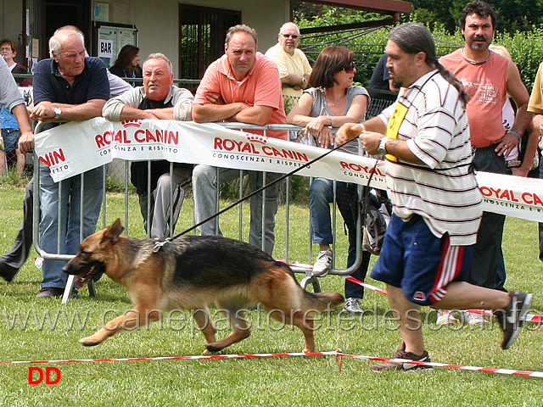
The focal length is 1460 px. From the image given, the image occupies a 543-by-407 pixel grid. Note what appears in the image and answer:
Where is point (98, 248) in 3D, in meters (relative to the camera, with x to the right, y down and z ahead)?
(-1.09, 0.29, 9.24)

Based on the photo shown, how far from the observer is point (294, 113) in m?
12.0

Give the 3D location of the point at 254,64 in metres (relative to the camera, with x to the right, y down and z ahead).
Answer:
(-0.14, -1.14, 11.90)

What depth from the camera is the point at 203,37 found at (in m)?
31.1

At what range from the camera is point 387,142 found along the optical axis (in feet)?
26.2

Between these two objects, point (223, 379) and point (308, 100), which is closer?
point (223, 379)

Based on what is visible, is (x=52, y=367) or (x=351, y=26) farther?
(x=351, y=26)

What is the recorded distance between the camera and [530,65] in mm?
44342

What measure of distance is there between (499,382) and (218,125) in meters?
4.14

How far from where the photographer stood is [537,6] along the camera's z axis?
253 ft

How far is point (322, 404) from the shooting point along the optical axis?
24.3 feet

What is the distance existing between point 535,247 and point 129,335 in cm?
986

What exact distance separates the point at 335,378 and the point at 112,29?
66.6ft

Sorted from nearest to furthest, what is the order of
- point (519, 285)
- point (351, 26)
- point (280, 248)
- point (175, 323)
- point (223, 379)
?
point (223, 379) → point (175, 323) → point (519, 285) → point (280, 248) → point (351, 26)

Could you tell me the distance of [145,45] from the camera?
95.1 feet

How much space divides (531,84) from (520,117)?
106 feet

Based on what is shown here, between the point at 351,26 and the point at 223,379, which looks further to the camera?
the point at 351,26

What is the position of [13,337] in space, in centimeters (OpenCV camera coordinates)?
(-175, 91, 994)

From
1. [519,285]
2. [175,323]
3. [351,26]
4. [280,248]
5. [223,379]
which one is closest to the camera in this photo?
[223,379]

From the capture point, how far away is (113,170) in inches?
816

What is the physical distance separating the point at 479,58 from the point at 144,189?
3378 mm

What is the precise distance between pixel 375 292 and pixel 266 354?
4.34 metres

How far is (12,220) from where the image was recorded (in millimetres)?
18864
